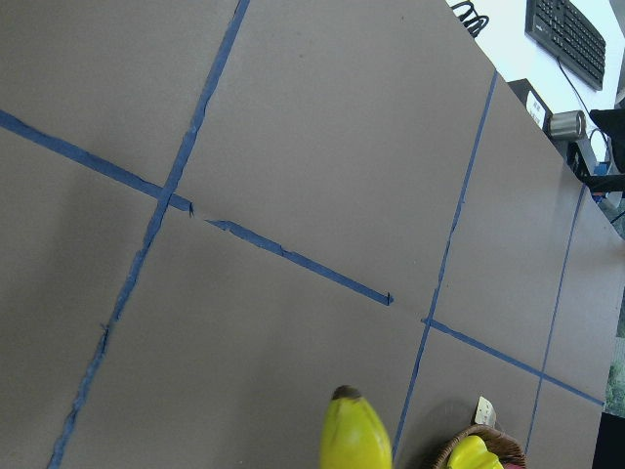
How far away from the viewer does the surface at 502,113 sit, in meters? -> The camera is 0.709 meters from the surface at 502,113.
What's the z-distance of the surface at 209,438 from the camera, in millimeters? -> Depth: 399 millimeters.
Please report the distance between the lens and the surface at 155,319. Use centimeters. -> That's 36.2 centimeters.
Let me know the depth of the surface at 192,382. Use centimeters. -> The surface at 192,382 sits about 38.6 centimeters away.
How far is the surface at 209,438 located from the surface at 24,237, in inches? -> Around 8.9 inches.
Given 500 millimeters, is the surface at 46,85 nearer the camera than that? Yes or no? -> yes
